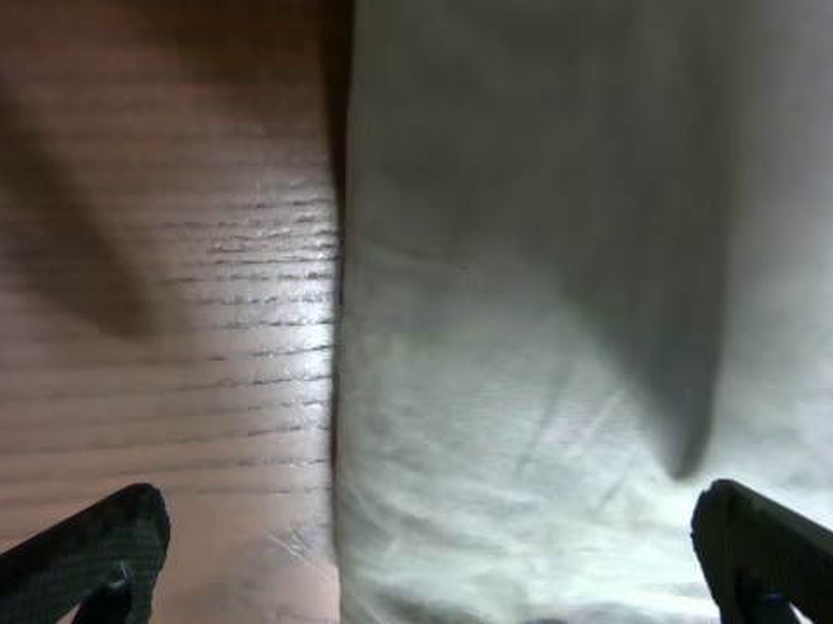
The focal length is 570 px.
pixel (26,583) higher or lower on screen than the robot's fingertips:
lower
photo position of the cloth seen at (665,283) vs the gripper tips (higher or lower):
higher
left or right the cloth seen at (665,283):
right
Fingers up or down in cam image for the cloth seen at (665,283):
up
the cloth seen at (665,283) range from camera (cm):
13
